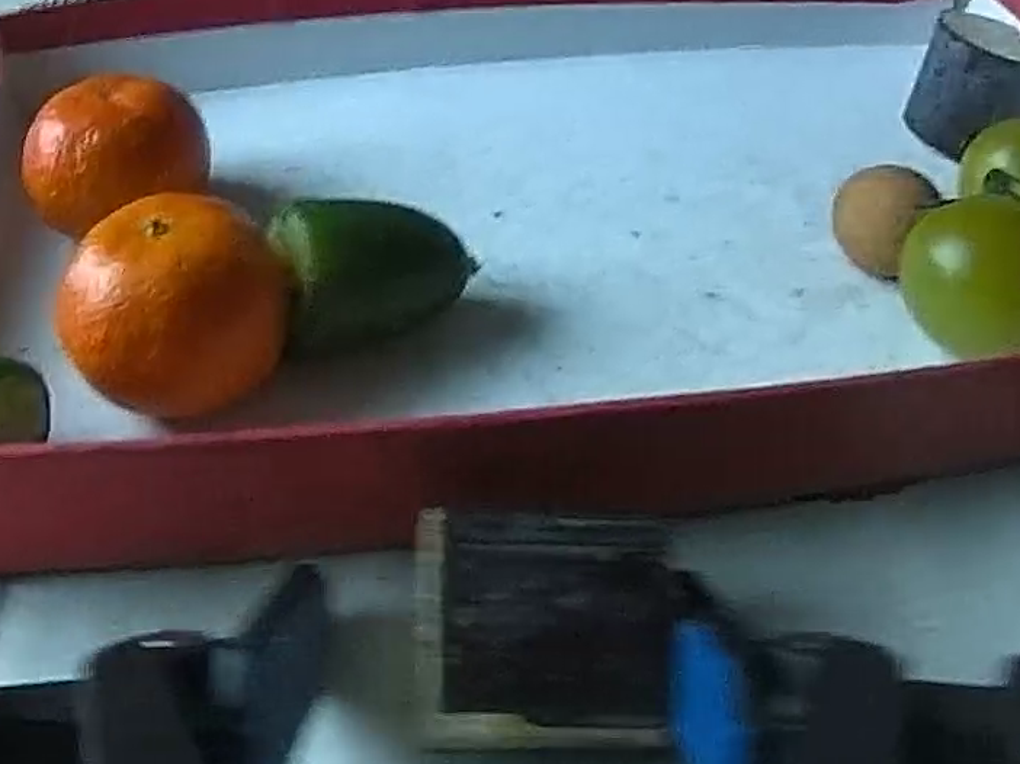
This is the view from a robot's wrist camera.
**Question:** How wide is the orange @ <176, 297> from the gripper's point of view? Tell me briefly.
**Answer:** Edge to edge, the orange @ <176, 297> spans 0.041m.

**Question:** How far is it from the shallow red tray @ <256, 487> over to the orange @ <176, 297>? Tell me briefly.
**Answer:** Straight-line distance, the shallow red tray @ <256, 487> to the orange @ <176, 297>: 0.041m.

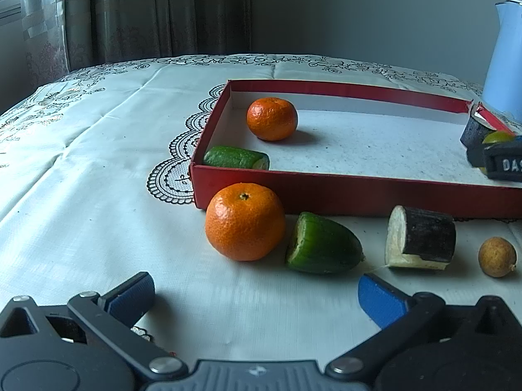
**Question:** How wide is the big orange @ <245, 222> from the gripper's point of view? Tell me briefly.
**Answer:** Edge to edge, the big orange @ <245, 222> spans 0.040m.

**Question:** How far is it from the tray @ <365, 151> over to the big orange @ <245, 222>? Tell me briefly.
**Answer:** Straight-line distance, the tray @ <365, 151> to the big orange @ <245, 222>: 0.159m.

